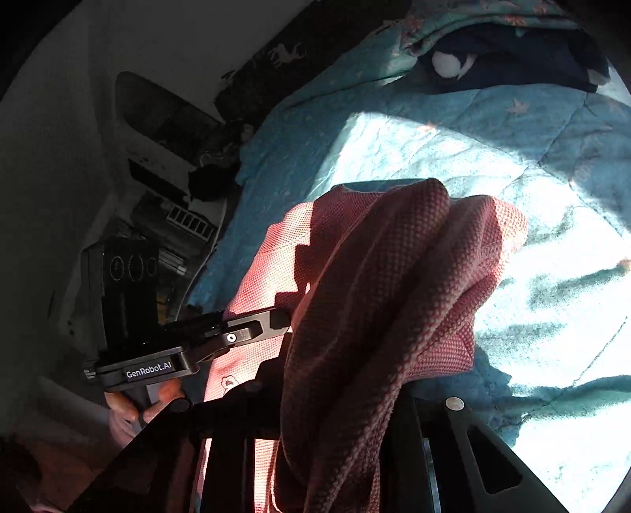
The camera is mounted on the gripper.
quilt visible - Yes
